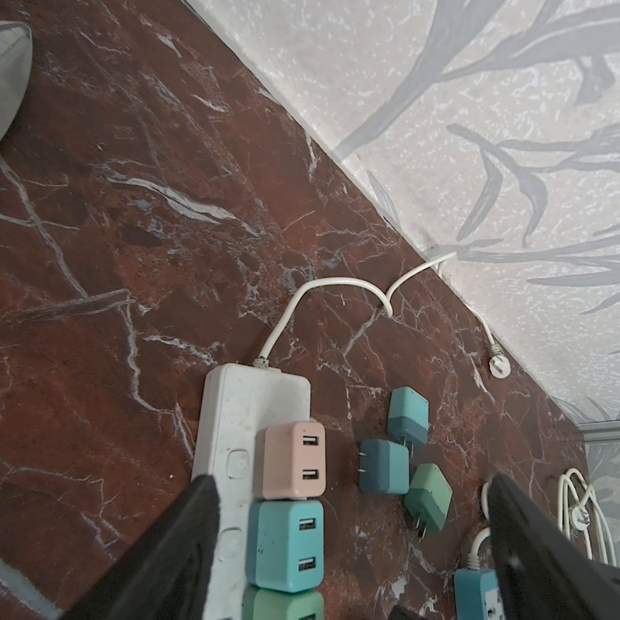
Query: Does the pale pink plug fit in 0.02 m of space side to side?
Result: no
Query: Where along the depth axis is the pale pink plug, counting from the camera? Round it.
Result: ~0.23 m
